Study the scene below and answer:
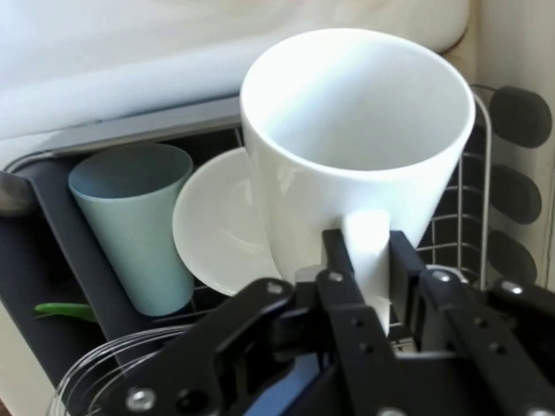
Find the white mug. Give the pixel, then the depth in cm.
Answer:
(309, 197), 15.7 cm

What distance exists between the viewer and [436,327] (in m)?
0.110

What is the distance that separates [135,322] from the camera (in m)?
0.364

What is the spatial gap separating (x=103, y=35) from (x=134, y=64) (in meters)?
0.192

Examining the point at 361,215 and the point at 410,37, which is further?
the point at 410,37

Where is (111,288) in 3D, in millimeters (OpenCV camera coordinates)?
(-131, 64, 339)

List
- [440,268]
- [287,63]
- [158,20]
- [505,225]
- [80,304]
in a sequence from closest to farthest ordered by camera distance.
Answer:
[440,268]
[287,63]
[80,304]
[505,225]
[158,20]

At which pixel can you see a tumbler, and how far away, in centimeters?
[139, 231], 30.9 centimeters

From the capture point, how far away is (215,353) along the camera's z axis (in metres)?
0.094

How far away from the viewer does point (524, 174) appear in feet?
1.033

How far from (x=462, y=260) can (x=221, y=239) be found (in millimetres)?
205

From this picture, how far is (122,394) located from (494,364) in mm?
73

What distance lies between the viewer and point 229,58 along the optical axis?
38.9 cm

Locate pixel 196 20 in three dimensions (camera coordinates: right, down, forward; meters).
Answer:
(-0.099, -0.230, 0.524)

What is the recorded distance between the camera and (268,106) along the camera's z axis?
19.0 cm

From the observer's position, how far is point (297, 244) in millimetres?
183

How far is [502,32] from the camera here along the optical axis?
34.9 cm

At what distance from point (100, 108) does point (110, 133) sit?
0.299 feet

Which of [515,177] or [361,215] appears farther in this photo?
[515,177]
